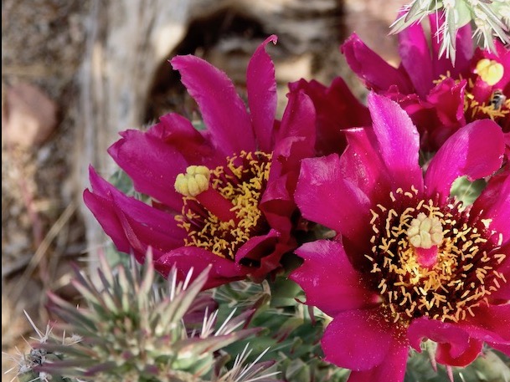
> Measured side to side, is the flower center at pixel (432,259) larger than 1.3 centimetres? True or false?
True
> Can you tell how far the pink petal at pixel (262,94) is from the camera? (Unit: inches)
Approximately 11 inches
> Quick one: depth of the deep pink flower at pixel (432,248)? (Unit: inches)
Approximately 10 inches
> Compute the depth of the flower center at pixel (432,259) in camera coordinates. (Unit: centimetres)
Approximately 25 centimetres
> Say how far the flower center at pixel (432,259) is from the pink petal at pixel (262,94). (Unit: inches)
Approximately 2 inches
